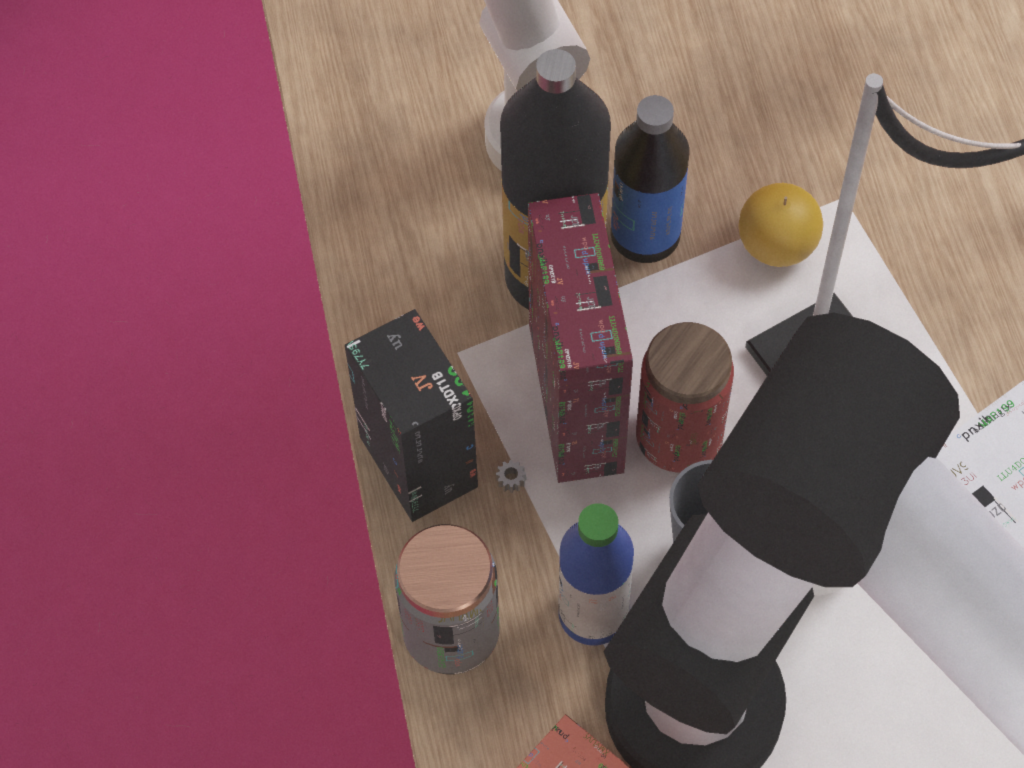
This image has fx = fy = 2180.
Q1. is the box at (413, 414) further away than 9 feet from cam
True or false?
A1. False.

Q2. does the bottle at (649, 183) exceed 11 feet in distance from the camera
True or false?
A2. False.

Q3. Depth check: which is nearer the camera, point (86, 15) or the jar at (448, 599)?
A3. The nearer one is the jar at (448, 599).

